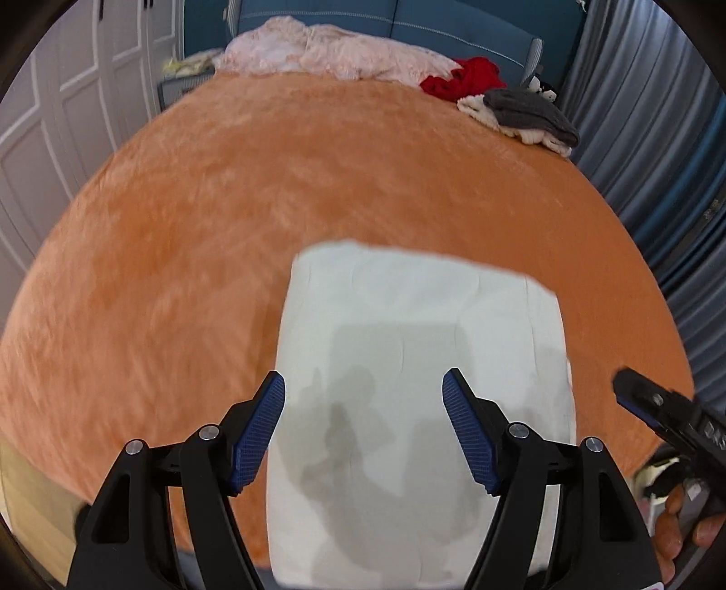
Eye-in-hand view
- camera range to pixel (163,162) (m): 0.43
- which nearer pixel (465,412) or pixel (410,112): pixel (465,412)
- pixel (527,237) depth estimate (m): 0.47
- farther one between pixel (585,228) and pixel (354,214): pixel (585,228)
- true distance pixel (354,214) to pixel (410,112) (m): 0.61
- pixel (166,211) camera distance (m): 0.36
